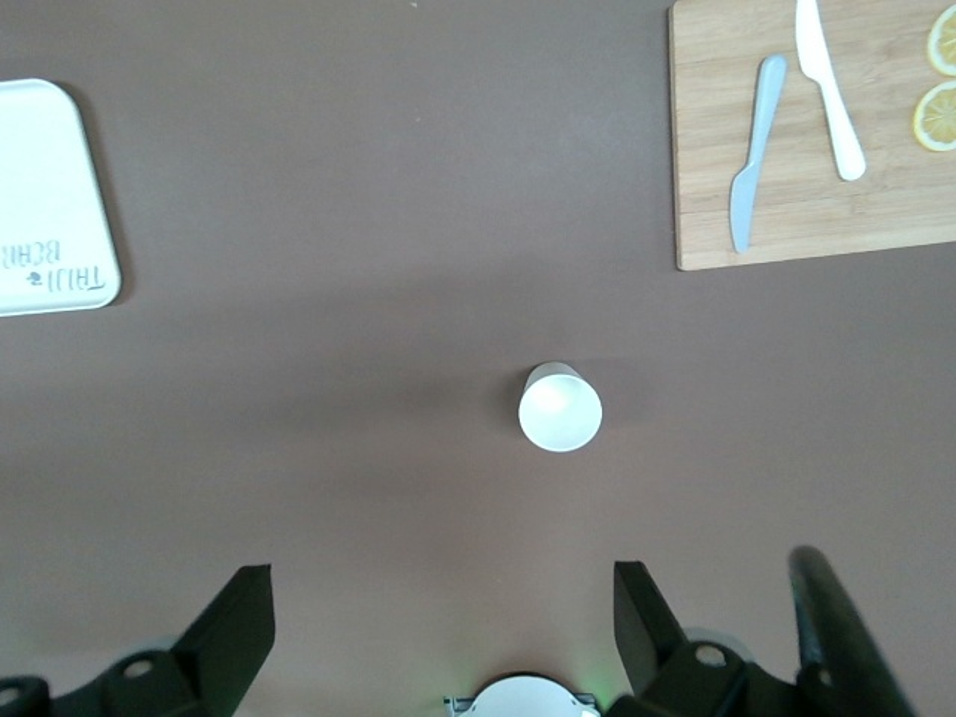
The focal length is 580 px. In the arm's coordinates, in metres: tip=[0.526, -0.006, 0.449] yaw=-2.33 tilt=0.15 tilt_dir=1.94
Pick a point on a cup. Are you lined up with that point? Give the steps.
Cup: at (559, 411)
Where the gripper would land: (494, 309)
Error right in the image ≈ 0.063 m
Error up in the image ≈ -0.082 m
Image right, in the arm's axes = (cos(yaw), sin(yaw)) = (cos(-2.33), sin(-2.33)) = (-0.688, -0.725)
Image up, in the arm's axes = (-sin(yaw), cos(yaw)) = (0.725, -0.688)
Move = error right × image right + error up × image up = 0.063 × (-0.688, -0.725) + (-0.082) × (0.725, -0.688) = (-0.103, 0.011) m
Goal = tip + move = (0.526, -0.006) + (-0.103, 0.011) = (0.423, 0.005) m
Length of the move = √((-0.103)² + 0.011²) = 0.104 m
Lined up (within 0.02 m)? 0.104 ≥ 0.02, so no
